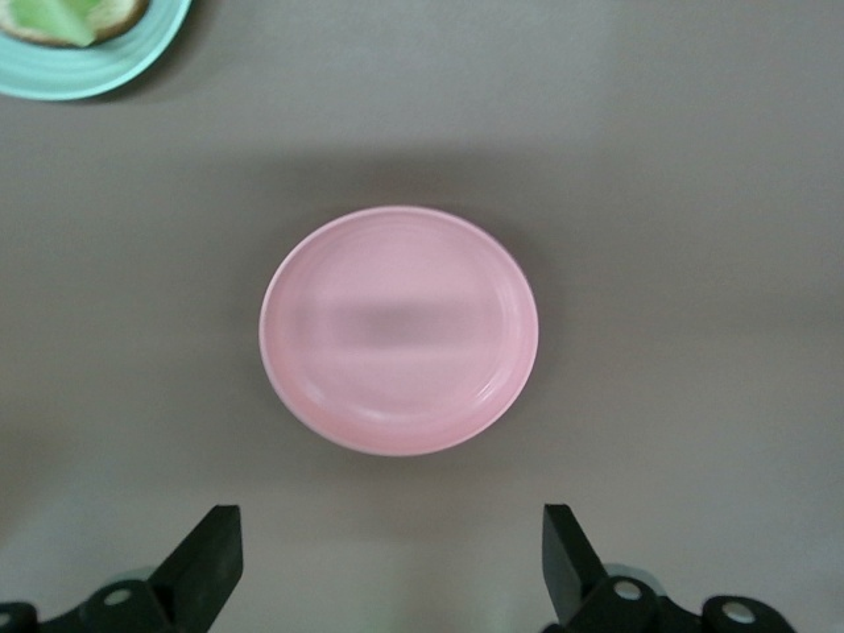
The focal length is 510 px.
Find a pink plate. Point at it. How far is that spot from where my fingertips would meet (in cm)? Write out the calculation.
Where the fingertips would meet: pixel (394, 515), depth ~ 16.4 cm
Pink plate: pixel (400, 331), depth ~ 39.1 cm
Ahead = object depth - fingertip depth = 39.1 - 16.4 = 22.7 cm
Right of the fingertips ~ -0.9 cm
Down from the fingertips ~ -5.5 cm
Straight-line distance = sqrt(ahead**2 + right**2 + down**2) = sqrt(22.7**2 + (-0.9)**2 + (-5.5)**2) = 23.4 cm
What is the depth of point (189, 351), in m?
0.391
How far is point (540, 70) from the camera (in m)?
0.319
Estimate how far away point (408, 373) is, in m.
0.406
